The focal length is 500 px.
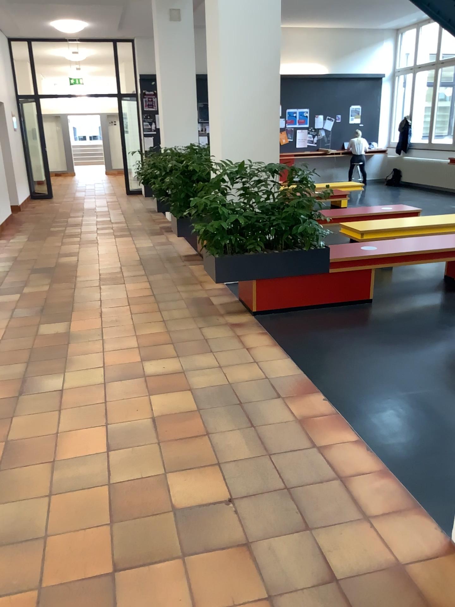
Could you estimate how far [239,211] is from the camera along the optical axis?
4070 millimetres

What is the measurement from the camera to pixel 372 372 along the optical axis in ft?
10.6

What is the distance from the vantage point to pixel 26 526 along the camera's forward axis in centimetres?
203

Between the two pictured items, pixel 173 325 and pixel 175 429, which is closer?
pixel 175 429

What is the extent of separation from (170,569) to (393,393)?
170 centimetres

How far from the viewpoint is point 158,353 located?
11.8ft

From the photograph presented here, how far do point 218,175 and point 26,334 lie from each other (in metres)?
2.04

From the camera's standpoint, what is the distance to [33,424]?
2.74m

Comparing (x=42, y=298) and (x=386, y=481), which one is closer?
(x=386, y=481)

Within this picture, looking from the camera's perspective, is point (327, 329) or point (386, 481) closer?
point (386, 481)

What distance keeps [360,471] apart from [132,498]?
102cm

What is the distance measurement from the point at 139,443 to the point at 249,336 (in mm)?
1508

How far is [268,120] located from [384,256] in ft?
5.53

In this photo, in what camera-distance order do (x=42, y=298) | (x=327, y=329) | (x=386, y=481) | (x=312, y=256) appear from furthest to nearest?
(x=42, y=298) > (x=312, y=256) > (x=327, y=329) > (x=386, y=481)

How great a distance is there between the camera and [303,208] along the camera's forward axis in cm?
412

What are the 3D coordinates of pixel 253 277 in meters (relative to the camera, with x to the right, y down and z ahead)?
(0.22, -0.16, 4.11)

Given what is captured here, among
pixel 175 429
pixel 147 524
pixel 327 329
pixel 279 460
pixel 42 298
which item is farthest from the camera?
pixel 42 298

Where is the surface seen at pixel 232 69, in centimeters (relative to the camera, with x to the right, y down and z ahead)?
(5, -207, 458)

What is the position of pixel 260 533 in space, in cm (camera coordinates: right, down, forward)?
(13, 92, 195)

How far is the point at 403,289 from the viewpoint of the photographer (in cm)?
482

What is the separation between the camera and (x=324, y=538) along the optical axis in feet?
6.32

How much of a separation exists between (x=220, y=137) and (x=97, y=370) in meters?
2.56

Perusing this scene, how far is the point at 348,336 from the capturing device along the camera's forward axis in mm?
3795
